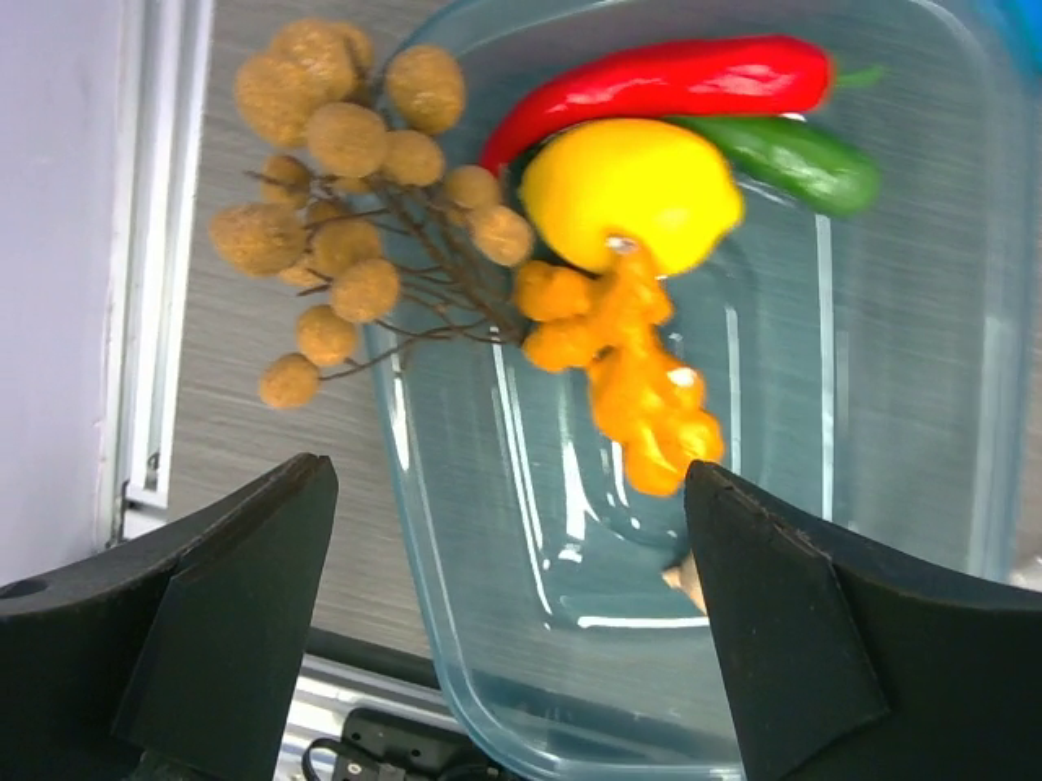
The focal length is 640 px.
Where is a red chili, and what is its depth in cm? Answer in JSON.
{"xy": [766, 74], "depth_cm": 23.9}
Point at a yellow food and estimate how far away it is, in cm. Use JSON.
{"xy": [642, 179], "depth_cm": 24.4}
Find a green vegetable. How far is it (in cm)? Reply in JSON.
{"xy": [790, 155], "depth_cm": 26.6}
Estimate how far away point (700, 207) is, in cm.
25.0
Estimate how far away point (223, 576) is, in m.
0.09
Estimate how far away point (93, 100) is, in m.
0.31
